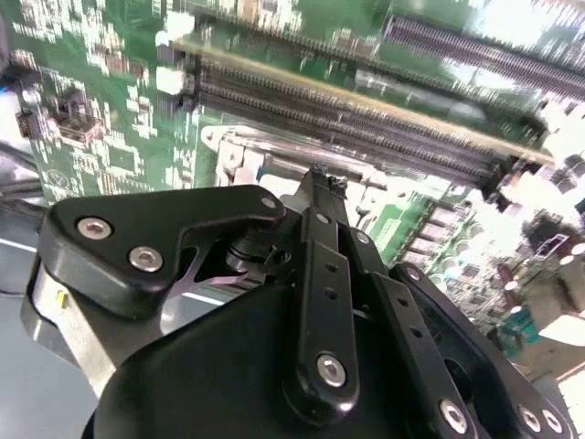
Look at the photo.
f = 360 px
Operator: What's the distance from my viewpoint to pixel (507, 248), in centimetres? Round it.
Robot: I'd estimate 19 centimetres.
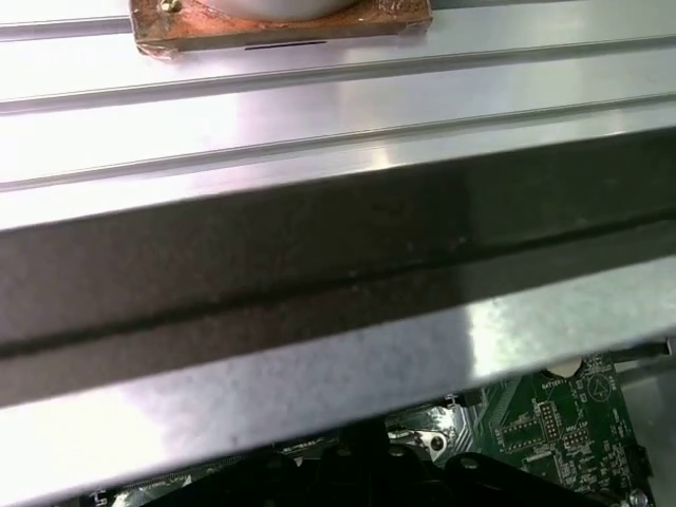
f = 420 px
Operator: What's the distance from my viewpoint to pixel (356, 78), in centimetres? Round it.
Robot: I'd estimate 23 centimetres.
